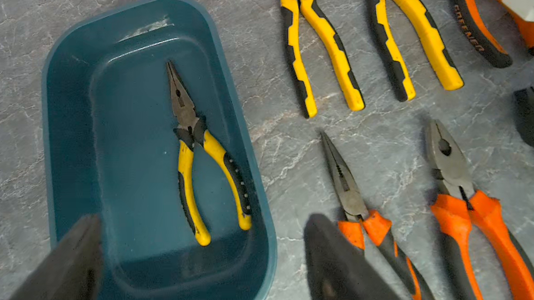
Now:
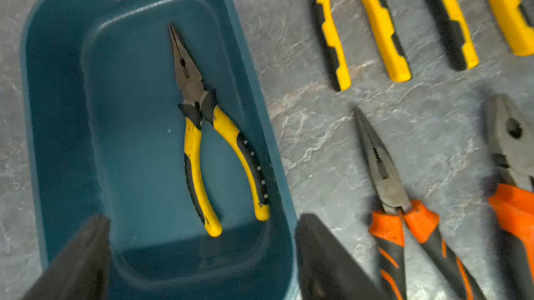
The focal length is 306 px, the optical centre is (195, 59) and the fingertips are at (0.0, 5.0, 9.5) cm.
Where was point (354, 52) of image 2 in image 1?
[319, 86]
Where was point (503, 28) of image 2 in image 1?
[434, 68]
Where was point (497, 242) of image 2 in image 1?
[439, 245]
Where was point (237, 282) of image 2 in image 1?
[222, 287]
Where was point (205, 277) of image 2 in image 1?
[194, 283]
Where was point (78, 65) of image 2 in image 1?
[87, 94]
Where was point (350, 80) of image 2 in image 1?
[317, 109]
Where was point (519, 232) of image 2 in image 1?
[453, 233]
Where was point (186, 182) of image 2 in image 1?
[180, 197]
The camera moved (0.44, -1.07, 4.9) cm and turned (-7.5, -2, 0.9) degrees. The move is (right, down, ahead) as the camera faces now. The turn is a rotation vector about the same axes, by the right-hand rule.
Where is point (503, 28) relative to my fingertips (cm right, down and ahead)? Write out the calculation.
Match in image 1: (434, 68)
Lens distortion: small
Corrected for the turn = (434, 68) rotated by (7.5, 2, -0.9) degrees = (453, 24)
Parallax in x = 453 - 503 = -50 px
Pixels from centre = 453 - 195 = 258 px
Depth = (focal length × move right - pixels from centre × move ahead) / parallax = (306 × 0.44 - 258 × 4.9) / (-50) = (134.64 - 1264.2) / (-50) = -1129.56 / (-50) = 22.6 cm
Right of the camera ≈ 22.8 cm
Down from the camera ≈ -2.1 cm
From the fingertips = (right, down, depth) - fingertips = (22.8, -2.1, 22.6) - (0.0, 5.0, 9.5) = (22.8, -7.1, 13.1) cm
Is that point where the fingertips would close? no
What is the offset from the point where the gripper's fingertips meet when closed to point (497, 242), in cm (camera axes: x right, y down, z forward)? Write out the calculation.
Match in image 1: (439, 245)
Lens distortion: small
Corrected for the turn = (439, 245) rotated by (7.5, 2, -0.9) degrees = (442, 194)
Parallax in x = 442 - 497 = -55 px
Pixels from centre = 442 - 195 = 247 px
Depth = (focal length × move right - pixels from centre × move ahead) / parallax = (306 × 0.44 - 247 × 4.9) / (-55) = (134.64 - 1210.3) / (-55) = -1075.66 / (-55) = 19.6 cm
Right of the camera ≈ 19.4 cm
Down from the camera ≈ 11.0 cm
From the fingertips = (right, down, depth) - fingertips = (19.4, 11.0, 19.6) - (0.0, 5.0, 9.5) = (19.4, 6.0, 10.1) cm
Is that point where the fingertips would close? no
